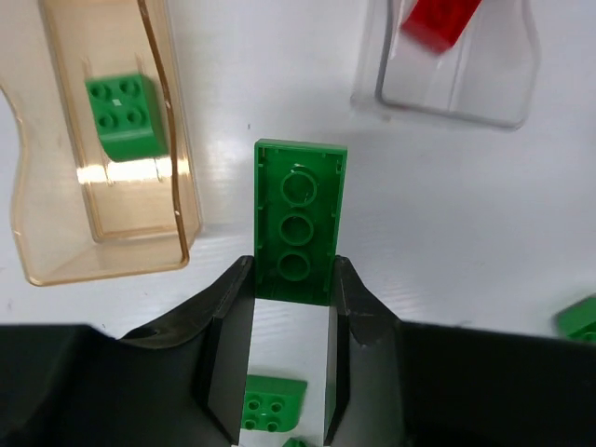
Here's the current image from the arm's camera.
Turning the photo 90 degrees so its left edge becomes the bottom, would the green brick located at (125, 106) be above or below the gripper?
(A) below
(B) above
A
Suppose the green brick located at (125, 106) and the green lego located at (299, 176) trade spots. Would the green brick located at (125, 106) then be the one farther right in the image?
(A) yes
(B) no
A
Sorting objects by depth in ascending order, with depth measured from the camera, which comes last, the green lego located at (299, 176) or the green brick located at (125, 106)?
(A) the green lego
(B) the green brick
B
